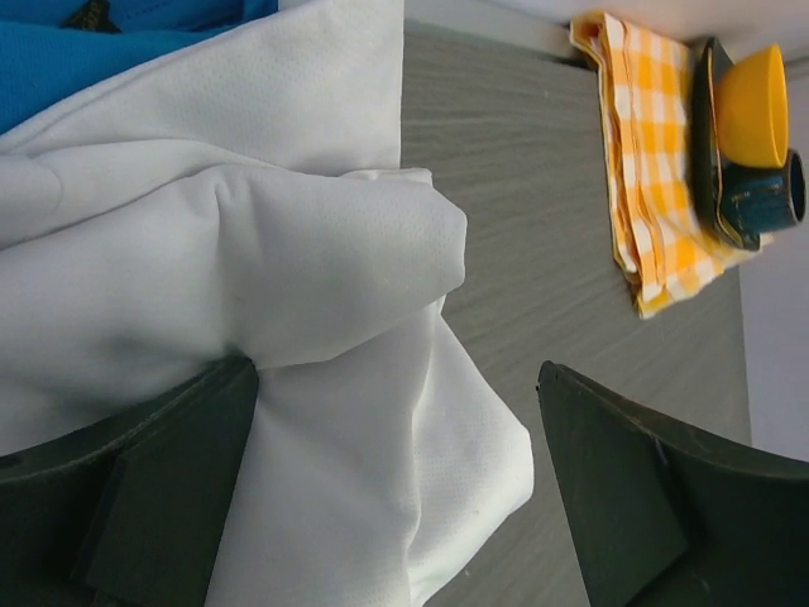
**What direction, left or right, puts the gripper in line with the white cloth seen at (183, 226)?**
Left.

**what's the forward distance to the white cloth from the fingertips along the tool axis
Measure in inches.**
About 0.4 inches.

